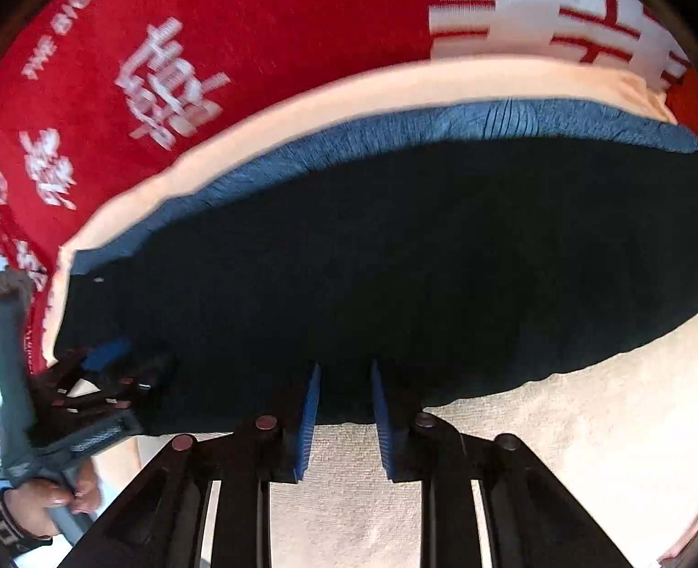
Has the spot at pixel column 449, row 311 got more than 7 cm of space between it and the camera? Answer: Yep.
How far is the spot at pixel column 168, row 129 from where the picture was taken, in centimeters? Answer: Around 25.7 cm.
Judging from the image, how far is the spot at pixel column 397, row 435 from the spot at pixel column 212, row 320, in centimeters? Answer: Around 15.2 cm.
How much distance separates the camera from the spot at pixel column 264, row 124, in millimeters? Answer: Around 252 mm.
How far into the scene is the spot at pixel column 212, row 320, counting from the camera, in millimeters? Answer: Around 175 mm.
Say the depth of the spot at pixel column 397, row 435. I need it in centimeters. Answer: Around 6.9 cm.
